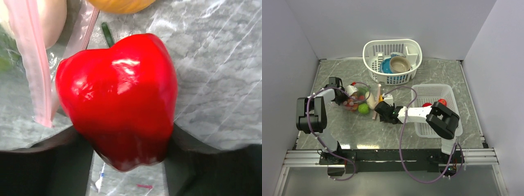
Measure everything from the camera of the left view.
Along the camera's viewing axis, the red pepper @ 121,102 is 0.082 meters out.
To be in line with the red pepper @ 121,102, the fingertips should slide 0.001 meters left.
